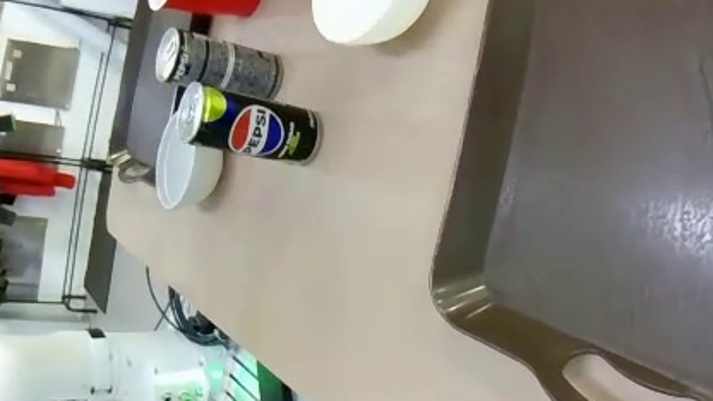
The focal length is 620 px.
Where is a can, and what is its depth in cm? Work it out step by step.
Pixel: (257, 127)
Endpoints: (179, 109), (319, 142)
Span in the image = √((319 − 179)² + (142 − 109)²) = 144 px
Physical span ≈ 12.4 cm
Distance = focal length × physical span / span in the image = 620 × 12.4 / 144 = 53.4 cm
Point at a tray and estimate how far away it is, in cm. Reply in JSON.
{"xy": [647, 220], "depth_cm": 27.7}
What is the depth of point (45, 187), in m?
4.27
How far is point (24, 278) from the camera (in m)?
4.36
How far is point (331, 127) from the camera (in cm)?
51.8
